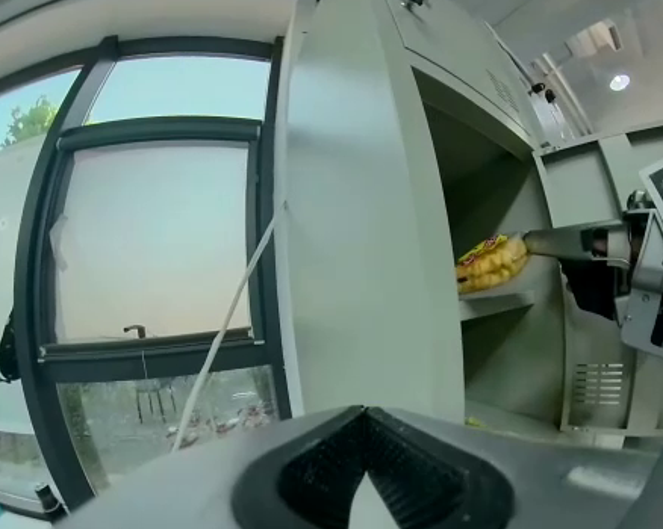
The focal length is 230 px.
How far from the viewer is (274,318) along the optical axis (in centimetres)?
71.7

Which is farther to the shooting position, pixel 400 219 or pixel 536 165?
pixel 536 165

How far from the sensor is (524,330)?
0.27m

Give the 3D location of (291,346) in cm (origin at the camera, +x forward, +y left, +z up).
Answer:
(63.0, 11.9, -23.5)

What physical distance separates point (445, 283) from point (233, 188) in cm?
87.6

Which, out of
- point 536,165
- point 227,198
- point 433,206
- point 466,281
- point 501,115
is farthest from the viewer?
point 227,198

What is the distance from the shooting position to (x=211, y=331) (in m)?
0.69

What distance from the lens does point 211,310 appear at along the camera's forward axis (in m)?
0.71

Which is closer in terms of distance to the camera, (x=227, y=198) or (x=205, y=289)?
(x=205, y=289)

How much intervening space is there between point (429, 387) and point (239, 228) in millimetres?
814

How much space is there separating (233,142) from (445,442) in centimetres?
105.9

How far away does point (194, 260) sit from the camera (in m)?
0.73

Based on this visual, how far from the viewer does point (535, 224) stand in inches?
10.40

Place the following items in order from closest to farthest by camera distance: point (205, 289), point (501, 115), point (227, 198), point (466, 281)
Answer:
point (466, 281), point (501, 115), point (205, 289), point (227, 198)

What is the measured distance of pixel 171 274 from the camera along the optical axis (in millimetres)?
693

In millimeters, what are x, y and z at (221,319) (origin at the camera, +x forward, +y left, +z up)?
(710, 363, -173)

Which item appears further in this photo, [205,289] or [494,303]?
[205,289]

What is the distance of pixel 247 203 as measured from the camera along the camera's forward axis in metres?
0.82

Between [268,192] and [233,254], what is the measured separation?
245 millimetres

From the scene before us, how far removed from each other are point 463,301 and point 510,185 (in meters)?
0.26

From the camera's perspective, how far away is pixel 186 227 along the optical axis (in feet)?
2.43

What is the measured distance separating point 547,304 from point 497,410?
210mm

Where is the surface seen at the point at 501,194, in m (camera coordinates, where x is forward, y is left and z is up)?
(0.320, -0.281, 0.128)
